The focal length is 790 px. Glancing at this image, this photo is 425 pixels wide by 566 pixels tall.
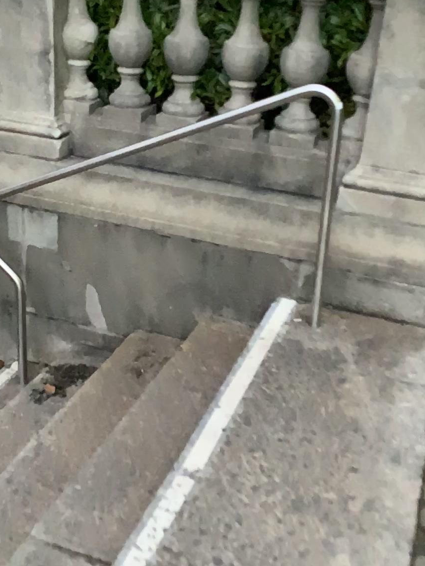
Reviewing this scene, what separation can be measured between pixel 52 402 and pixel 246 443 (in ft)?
3.44

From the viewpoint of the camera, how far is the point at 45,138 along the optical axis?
3509 millimetres

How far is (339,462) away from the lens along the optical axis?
233cm

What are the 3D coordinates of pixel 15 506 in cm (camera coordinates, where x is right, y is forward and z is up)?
(-61, 249, -69)

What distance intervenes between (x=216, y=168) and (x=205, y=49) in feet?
1.69

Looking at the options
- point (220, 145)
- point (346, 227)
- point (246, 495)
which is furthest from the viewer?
point (220, 145)

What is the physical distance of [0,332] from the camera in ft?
12.6

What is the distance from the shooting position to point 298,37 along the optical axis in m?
3.12

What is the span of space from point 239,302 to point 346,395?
0.86m

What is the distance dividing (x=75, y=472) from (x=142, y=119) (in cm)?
161

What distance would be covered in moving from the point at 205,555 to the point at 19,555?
0.55 m

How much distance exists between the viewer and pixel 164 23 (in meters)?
3.37

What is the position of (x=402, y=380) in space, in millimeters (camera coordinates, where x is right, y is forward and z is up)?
(638, 2731, -322)

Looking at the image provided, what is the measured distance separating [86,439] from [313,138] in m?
1.52

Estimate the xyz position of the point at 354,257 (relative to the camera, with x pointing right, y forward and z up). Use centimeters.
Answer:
(56, 314, 10)

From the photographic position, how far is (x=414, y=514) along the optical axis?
217 centimetres

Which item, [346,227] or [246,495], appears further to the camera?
[346,227]

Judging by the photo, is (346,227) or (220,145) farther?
(220,145)

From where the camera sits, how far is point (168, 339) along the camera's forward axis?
11.4 ft

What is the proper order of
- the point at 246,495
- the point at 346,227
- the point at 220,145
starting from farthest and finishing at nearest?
the point at 220,145 → the point at 346,227 → the point at 246,495

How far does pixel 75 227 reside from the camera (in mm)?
3509

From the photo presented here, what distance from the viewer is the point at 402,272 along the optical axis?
310 cm
